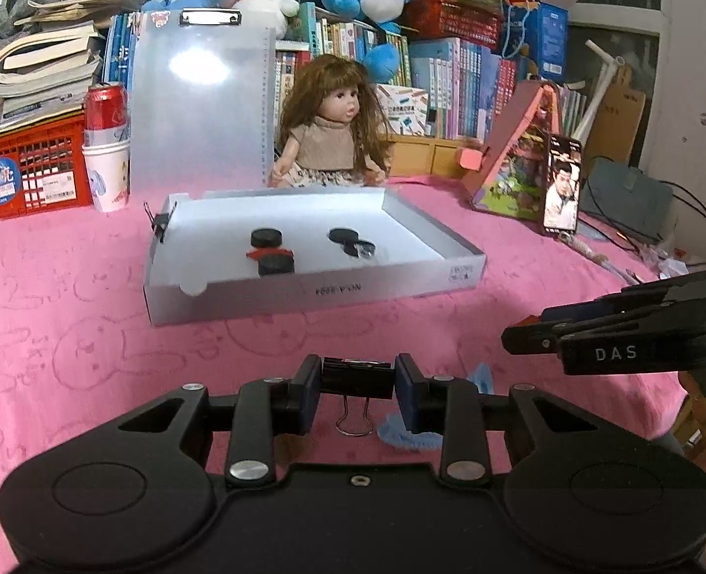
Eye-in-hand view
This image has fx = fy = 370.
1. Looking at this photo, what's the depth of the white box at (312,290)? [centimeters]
About 28.0 centimeters from the camera.
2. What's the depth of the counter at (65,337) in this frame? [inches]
8.5 inches.
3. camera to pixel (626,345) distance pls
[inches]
Roughly 5.0 inches from the viewpoint.
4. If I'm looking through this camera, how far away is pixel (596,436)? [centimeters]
About 6.1 centimeters.
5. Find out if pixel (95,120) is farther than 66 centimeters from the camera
No.
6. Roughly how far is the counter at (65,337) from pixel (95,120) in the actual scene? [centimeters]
That's roughly 32.0 centimeters.
